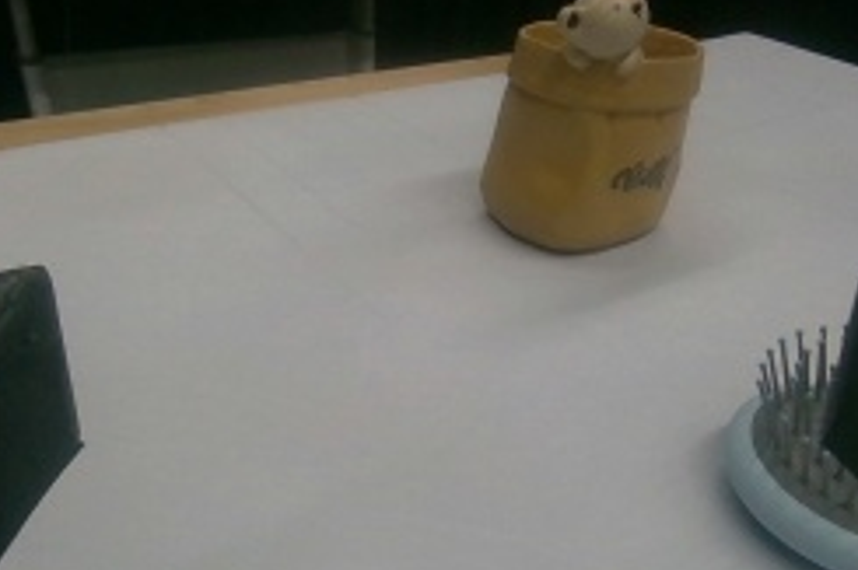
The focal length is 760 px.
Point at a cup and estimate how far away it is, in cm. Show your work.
Position in the image: (590, 141)
Edges: (506, 88), (683, 132)
Span in pixels = √((683 − 506)² + (132 − 88)²) = 182 px
Physical span ≈ 7.3 cm
Depth = focal length × physical span / span in pixels = 760 × 7.3 / 182 = 30.5 cm
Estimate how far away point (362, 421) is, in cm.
22.4
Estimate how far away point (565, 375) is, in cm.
24.8
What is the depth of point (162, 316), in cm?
26.2
